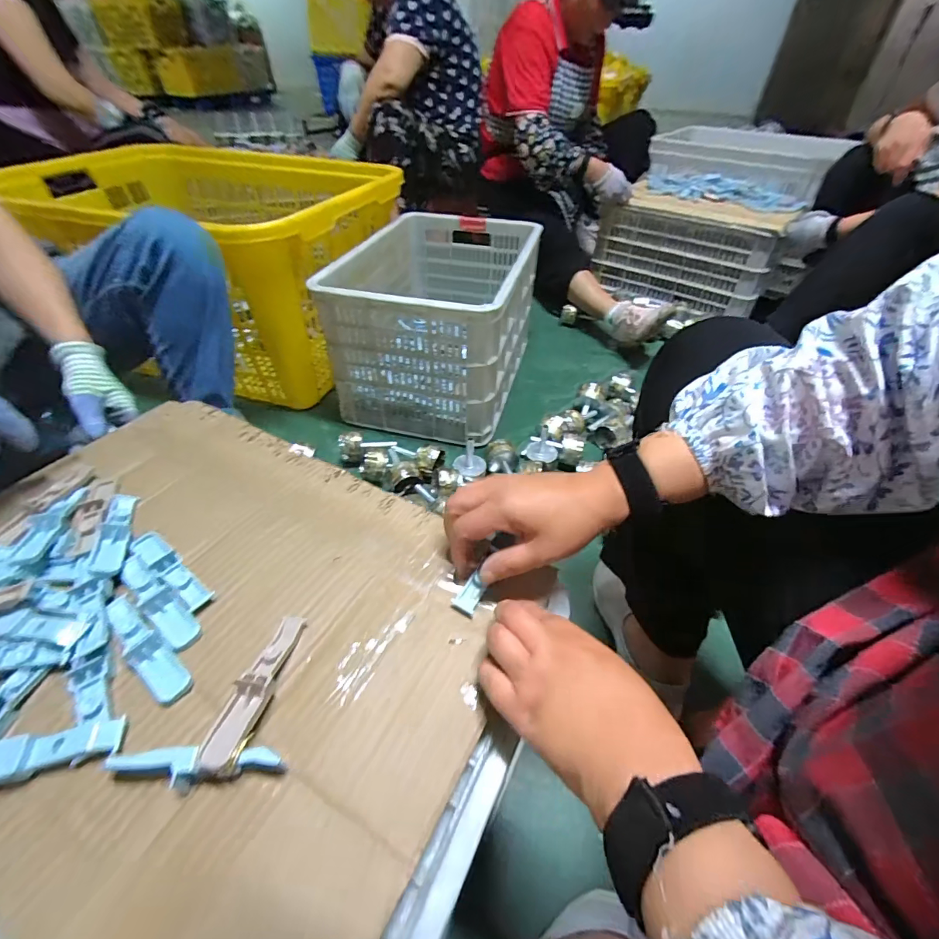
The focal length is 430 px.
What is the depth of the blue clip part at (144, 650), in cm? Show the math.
Opposite edges: (107, 605), (182, 697)
Physical span ≈ 8.3 cm
Span in the image = √((182 − 107)² + (697 − 605)²) = 119 px
Depth = focal length × physical span / span in the image = 430 × 8.3 / 119 = 30.0 cm
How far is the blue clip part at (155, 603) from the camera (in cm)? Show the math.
Opposite edges: (125, 561), (196, 640)
Physical span ≈ 8.0 cm
Span in the image = √((196 − 125)² + (640 − 561)²) = 106 px
Depth = focal length × physical span / span in the image = 430 × 8.0 / 106 = 32.5 cm
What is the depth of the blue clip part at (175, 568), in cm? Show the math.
Opposite edges: (136, 537), (208, 604)
Physical span ≈ 8.0 cm
Span in the image = √((208 − 136)² + (604 − 537)²) = 98 px
Depth = focal length × physical span / span in the image = 430 × 8.0 / 98 = 35.1 cm
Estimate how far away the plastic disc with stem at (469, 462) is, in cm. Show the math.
Opposite edges: (466, 442), (485, 474)
Physical span ≈ 7.0 cm
Span in the image = √((485 − 466)² + (474 − 442)²) = 37 px
Depth = focal length × physical span / span in the image = 430 × 7.0 / 37 = 81.4 cm
